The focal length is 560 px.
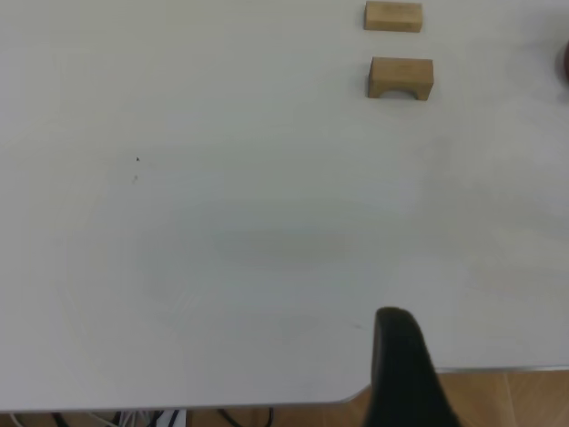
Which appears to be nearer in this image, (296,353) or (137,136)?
(296,353)

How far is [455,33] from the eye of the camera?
2.028ft

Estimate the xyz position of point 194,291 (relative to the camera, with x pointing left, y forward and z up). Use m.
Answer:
(0.079, 0.489, -0.069)

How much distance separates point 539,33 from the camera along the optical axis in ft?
2.024

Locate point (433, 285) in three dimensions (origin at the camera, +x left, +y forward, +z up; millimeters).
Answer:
(-131, 490, -63)

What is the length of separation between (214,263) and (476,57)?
1.172ft

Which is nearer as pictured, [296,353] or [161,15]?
[296,353]

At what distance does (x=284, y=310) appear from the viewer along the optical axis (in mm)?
481

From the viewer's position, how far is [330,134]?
0.561 m

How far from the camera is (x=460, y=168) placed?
1.779ft

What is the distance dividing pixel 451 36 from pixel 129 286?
1.402 ft

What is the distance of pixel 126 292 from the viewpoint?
0.489 m

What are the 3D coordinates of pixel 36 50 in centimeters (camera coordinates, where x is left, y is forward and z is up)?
(26.7, 61.2, 17.6)

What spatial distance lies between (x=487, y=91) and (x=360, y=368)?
0.319 metres

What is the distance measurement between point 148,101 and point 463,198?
1.081 feet

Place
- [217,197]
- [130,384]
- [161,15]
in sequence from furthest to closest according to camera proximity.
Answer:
[161,15], [217,197], [130,384]

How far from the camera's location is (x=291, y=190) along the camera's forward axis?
533mm

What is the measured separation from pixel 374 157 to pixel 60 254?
307mm

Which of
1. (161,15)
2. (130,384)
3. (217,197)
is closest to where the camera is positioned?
(130,384)

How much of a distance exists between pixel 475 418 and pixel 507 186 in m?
0.881

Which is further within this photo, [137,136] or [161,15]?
[161,15]

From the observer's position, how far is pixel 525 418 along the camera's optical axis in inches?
48.12

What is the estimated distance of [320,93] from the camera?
584mm
